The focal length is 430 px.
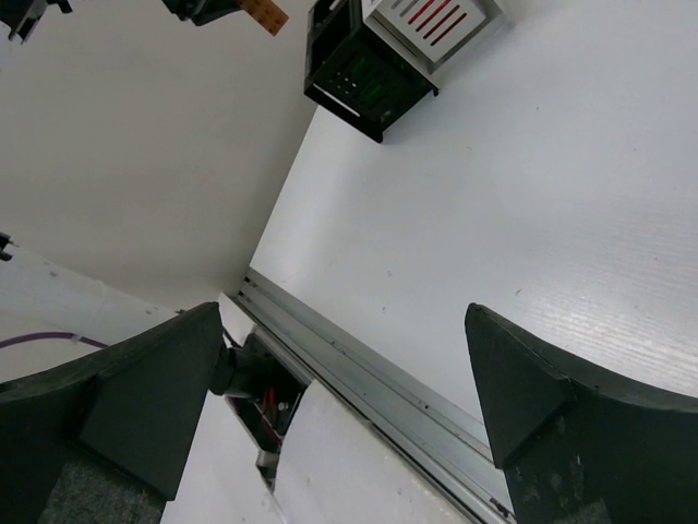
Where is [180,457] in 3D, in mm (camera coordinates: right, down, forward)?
(-49, 55, 117)

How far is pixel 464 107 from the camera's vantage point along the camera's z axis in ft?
1.590

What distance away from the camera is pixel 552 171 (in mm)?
367

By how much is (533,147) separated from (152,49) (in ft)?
2.105

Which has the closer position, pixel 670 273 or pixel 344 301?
pixel 670 273

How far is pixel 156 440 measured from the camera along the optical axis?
0.339 ft

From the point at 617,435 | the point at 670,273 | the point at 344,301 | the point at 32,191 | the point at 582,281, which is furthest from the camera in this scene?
the point at 32,191

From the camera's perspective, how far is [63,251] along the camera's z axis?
695 millimetres

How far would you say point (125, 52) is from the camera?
68.5 centimetres

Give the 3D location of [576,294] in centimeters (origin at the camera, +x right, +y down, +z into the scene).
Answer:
(16.1, 2.6, 31.5)

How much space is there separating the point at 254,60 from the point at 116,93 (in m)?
0.247

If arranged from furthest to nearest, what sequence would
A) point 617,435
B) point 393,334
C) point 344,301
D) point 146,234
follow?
point 146,234 > point 344,301 > point 393,334 > point 617,435

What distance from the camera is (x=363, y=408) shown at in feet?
1.499

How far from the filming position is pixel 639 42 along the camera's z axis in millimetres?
343

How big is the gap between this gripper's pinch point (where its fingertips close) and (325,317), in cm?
41.7

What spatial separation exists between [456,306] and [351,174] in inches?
11.91

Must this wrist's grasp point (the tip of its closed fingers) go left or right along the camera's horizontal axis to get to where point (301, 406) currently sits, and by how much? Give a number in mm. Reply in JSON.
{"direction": "left", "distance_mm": 64}

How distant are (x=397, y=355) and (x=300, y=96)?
0.611 m

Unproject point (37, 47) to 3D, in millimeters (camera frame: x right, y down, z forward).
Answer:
(-475, -312, 626)

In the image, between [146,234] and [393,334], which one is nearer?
[393,334]

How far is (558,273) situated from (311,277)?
366mm

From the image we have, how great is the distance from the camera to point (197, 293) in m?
0.824

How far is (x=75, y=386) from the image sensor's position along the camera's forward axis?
3.01 inches

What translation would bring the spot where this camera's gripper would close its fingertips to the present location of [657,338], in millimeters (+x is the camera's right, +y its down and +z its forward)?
(193, 31, 117)

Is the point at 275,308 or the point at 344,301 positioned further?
the point at 275,308

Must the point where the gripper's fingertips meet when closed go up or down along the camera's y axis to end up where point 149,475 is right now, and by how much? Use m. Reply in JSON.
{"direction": "down", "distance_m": 0.032}
